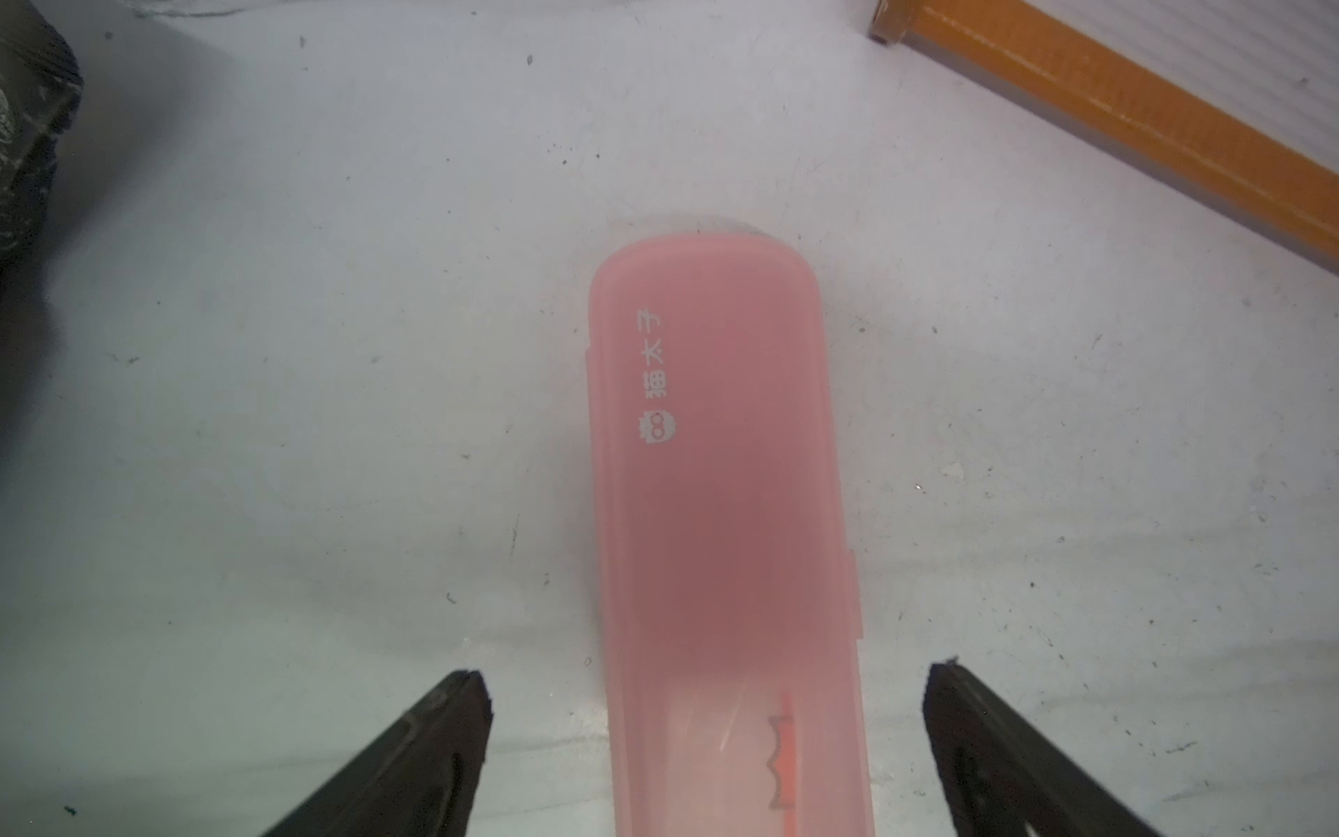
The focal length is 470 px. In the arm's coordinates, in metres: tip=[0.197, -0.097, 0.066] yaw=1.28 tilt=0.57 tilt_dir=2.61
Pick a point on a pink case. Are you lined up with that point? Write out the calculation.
Pink case: at (727, 565)
Where the gripper would land: (666, 611)
Offset right in the image ≈ 0.019 m
Offset up in the image ≈ 0.013 m
Image right, in the arm's axes = (cos(yaw), sin(yaw)) = (cos(1.28), sin(1.28)) = (0.287, 0.958)
Image up, in the arm's axes = (-sin(yaw), cos(yaw)) = (-0.958, 0.287)
Move = offset right × image right + offset up × image up = 0.019 × (0.287, 0.958) + 0.013 × (-0.958, 0.287) = (-0.007, 0.022) m
New position = tip + move = (0.197, -0.097) + (-0.007, 0.022) = (0.190, -0.075) m
Distance to move = √((-0.007)² + 0.022²) = 0.023 m
Lined up (within 0.02 m)? 0.023 ≥ 0.02, so no
